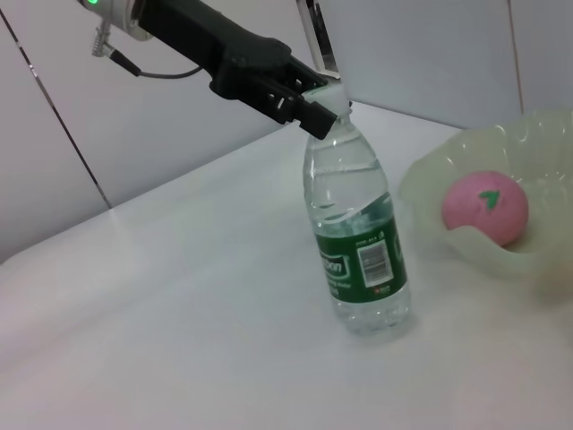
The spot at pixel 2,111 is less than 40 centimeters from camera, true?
Nope
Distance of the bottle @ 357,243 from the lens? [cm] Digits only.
37.8
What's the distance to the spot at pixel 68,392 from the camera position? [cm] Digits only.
48.2
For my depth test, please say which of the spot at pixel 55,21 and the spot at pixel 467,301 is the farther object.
spot at pixel 55,21
